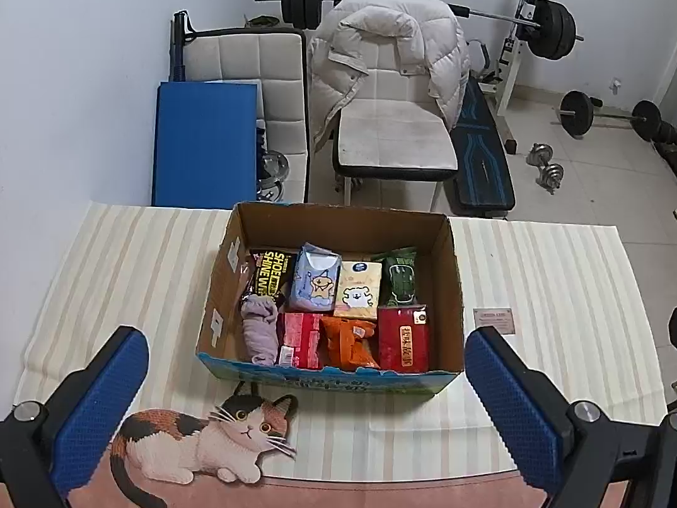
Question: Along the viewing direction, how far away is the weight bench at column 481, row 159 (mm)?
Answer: Approximately 1607 mm.

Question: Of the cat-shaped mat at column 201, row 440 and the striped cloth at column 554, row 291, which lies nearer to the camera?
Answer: Looks like the cat-shaped mat.

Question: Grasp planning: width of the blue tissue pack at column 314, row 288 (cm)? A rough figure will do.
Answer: Best guess: 7 cm.

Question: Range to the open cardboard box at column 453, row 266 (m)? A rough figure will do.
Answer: The camera is 0.50 m from the open cardboard box at column 453, row 266.

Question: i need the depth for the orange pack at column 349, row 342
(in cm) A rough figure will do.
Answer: Somewhere near 49 cm.

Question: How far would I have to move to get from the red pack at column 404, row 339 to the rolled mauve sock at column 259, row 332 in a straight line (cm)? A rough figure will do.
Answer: They're about 20 cm apart.

